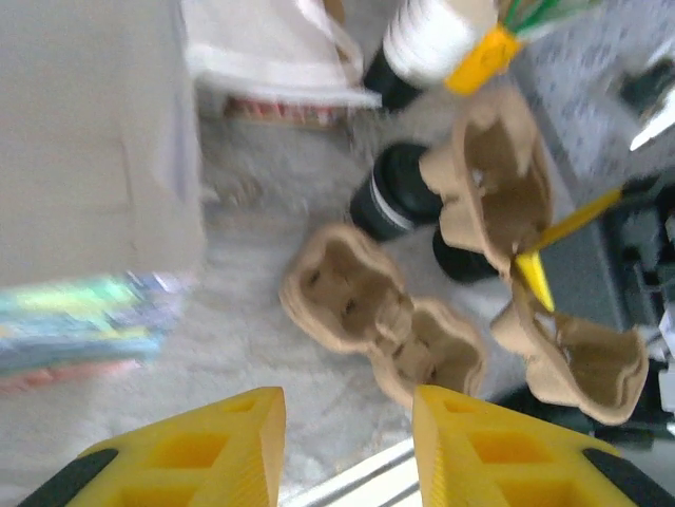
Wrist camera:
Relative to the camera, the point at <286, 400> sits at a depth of 38.0 centimeters.
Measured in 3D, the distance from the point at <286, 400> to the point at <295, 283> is 11.1 centimeters.
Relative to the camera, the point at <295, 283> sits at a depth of 36.1 centimeters.
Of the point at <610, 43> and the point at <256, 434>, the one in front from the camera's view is the point at <256, 434>.
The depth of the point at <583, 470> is 5.8 centimeters.
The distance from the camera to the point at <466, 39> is 40.6 centimeters.
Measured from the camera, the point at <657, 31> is 61.3 centimeters away.
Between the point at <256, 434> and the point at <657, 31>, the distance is 81.4 centimeters.
